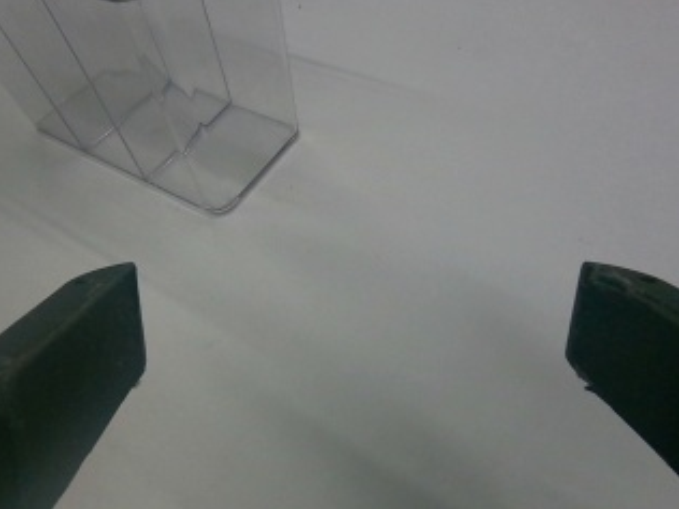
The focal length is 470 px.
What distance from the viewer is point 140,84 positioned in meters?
0.14

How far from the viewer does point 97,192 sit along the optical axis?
0.20m

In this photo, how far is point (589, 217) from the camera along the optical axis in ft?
0.58

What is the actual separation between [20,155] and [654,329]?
0.26m

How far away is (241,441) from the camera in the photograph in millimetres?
137

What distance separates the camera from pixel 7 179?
0.21 meters

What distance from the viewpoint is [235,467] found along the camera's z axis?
13.3 centimetres

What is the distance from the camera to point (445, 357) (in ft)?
0.49

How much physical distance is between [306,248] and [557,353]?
0.299ft

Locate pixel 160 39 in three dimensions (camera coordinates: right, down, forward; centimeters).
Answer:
(-5.2, -6.2, 13.1)

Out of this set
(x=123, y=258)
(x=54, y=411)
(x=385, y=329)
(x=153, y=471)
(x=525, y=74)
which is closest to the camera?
(x=54, y=411)

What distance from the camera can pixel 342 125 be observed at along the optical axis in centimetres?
21.7

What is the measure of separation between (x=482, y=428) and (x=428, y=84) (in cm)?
16.3

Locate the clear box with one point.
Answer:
(147, 106)

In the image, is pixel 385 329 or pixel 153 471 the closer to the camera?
pixel 153 471

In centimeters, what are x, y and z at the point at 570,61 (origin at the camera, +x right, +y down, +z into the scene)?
(11.2, -9.4, 23.3)

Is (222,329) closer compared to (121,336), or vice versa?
(121,336)

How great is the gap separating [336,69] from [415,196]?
3.83 inches
